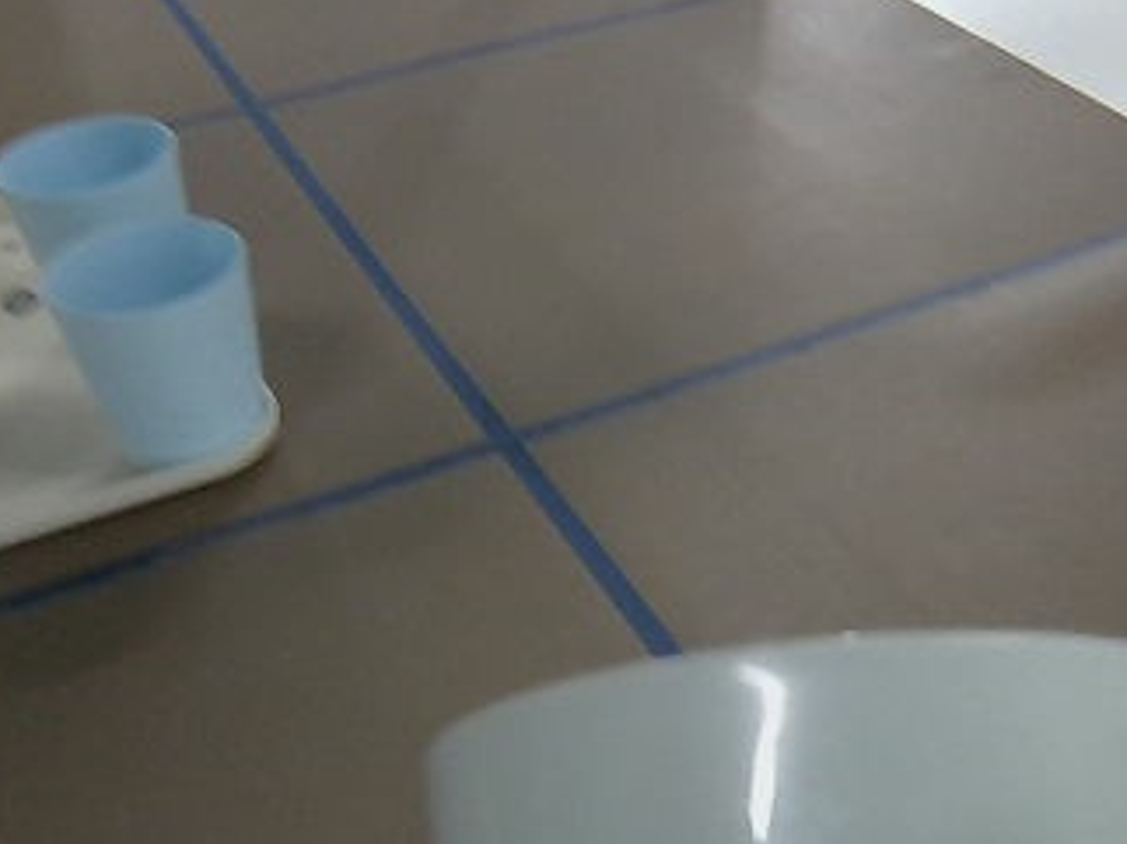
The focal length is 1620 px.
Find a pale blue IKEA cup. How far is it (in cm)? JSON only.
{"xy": [152, 302], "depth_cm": 65.4}
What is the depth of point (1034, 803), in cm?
11.2
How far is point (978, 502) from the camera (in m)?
0.614
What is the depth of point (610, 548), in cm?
60.5
